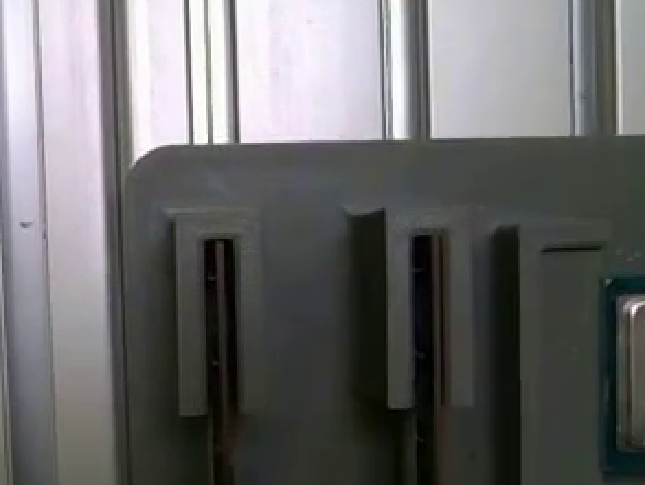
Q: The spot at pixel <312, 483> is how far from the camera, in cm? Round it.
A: 17 centimeters.
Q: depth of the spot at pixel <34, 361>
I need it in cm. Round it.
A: 17 centimeters.
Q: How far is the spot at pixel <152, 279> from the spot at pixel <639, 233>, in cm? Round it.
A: 9 centimeters.
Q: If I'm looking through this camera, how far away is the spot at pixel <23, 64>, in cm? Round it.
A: 17 centimeters.
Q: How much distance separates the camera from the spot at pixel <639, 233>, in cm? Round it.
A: 18 centimeters.
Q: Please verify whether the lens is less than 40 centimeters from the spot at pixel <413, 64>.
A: Yes.
